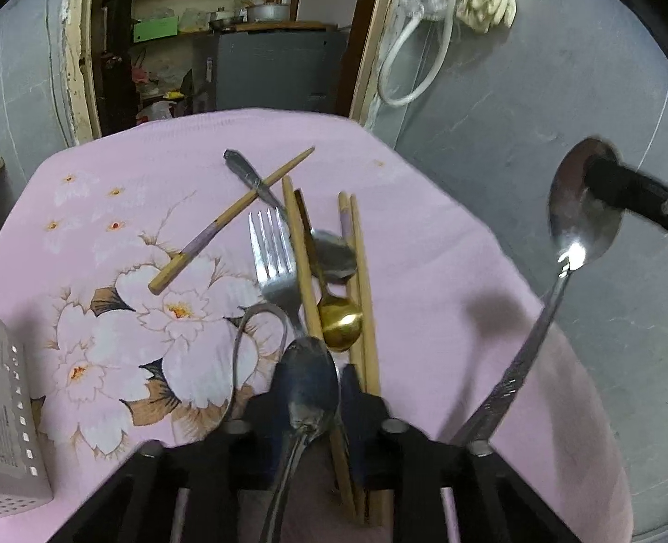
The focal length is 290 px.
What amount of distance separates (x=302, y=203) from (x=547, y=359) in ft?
0.759

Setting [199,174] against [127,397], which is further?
[199,174]

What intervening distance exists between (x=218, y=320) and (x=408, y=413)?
0.365ft

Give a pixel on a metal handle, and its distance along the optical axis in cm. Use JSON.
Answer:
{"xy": [247, 173], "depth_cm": 23.1}

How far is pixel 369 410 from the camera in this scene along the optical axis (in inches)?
3.46

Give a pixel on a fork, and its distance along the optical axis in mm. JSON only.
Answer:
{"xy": [273, 260], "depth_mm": 177}

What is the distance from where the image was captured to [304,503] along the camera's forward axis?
9.2 centimetres

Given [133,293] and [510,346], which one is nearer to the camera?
[133,293]

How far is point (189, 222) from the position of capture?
184mm

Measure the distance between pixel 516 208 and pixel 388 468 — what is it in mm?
636

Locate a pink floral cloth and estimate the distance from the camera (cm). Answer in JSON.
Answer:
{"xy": [435, 278], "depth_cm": 19.8}

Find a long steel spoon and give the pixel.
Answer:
(584,227)

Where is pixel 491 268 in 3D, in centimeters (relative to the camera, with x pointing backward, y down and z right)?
(-21.6, -0.5, 13.3)

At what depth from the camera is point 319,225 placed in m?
0.210

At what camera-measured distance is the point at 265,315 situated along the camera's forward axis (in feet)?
0.493

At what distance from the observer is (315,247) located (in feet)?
0.610

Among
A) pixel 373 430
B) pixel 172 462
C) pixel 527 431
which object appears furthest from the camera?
pixel 527 431

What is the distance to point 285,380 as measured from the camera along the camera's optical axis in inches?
3.94

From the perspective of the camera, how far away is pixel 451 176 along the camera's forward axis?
0.670 meters

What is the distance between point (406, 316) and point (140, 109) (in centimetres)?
164.7

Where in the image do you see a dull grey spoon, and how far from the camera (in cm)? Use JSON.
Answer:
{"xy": [333, 255], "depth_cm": 18.4}

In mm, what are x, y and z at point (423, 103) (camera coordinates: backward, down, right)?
(-665, -466, 250)

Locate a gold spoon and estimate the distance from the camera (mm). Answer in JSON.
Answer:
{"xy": [342, 325], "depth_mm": 147}
